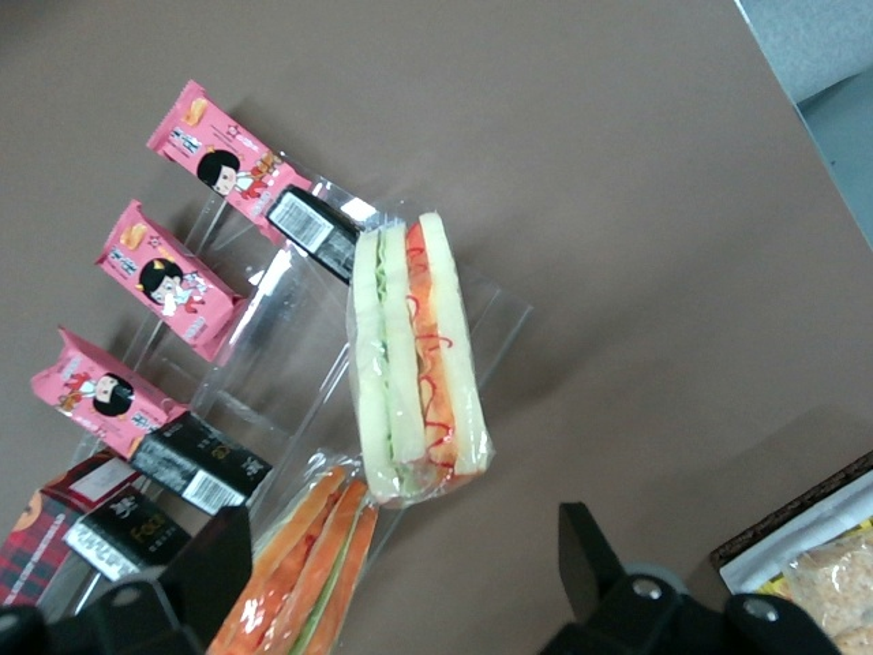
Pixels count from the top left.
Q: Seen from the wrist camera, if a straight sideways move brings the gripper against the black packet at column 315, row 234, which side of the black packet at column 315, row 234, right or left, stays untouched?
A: left
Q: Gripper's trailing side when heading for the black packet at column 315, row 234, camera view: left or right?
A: right
